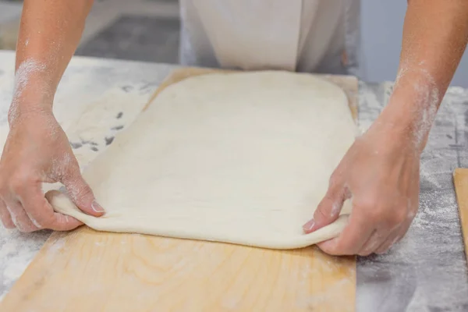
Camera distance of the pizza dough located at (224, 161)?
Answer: 887 millimetres.
